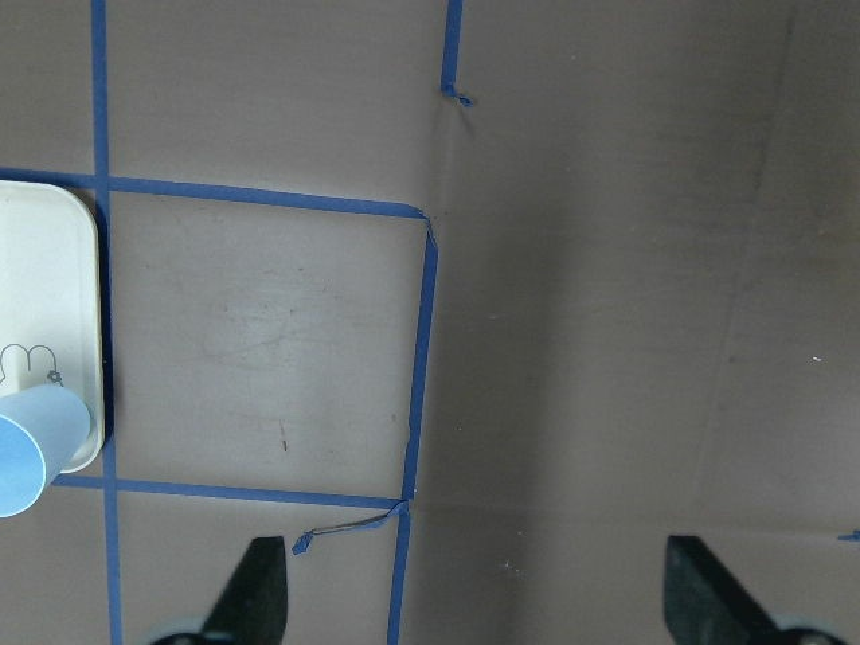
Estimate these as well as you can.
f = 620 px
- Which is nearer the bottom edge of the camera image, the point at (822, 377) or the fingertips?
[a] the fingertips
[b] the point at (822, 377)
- a
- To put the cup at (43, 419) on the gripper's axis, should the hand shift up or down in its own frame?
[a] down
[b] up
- a
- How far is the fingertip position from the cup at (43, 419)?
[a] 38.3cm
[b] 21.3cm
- a
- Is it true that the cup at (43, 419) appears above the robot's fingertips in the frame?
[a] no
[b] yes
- b
